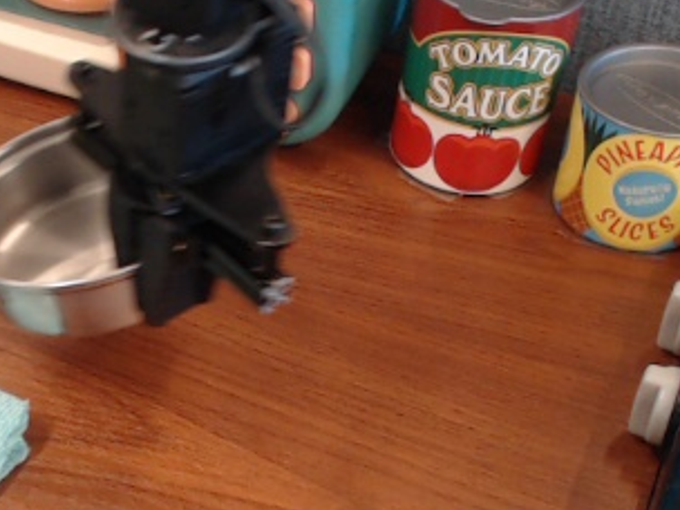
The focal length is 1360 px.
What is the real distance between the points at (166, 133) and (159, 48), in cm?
3.0
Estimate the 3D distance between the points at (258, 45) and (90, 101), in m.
0.066
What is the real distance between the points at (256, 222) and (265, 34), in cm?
5.2
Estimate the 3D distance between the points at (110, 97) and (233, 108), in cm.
4.9
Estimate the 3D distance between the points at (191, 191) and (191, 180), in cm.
0.5
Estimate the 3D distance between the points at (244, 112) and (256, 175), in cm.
1.8
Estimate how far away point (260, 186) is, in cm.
40.2
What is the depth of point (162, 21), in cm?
36.7
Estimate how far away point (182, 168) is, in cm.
39.8
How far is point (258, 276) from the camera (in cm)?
40.4
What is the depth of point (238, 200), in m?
0.397
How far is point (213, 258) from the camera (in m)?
0.416
